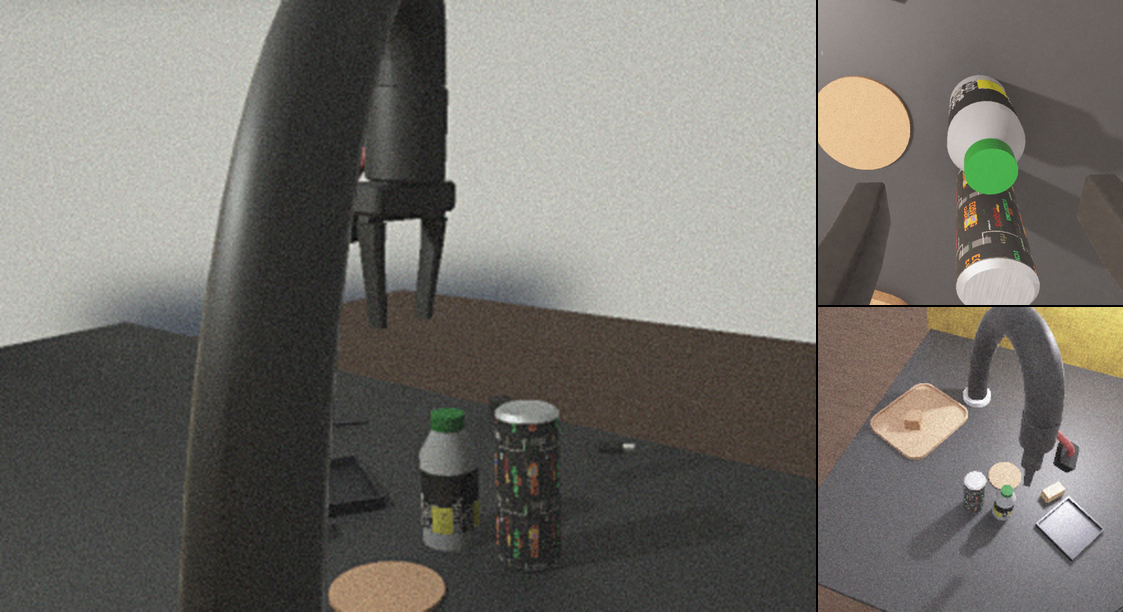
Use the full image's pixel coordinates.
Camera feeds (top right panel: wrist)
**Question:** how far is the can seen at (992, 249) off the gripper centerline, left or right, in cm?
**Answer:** 2.0 cm to the right

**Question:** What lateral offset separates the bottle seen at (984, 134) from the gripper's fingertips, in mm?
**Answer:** 14 mm to the right

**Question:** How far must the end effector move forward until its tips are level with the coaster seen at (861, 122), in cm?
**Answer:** 19.4 cm

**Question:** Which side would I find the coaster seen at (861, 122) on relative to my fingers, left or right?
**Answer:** left

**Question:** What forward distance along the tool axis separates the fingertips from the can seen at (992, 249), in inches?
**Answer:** 2.7 in

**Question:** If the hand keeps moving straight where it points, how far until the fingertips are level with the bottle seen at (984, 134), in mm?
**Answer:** 95 mm

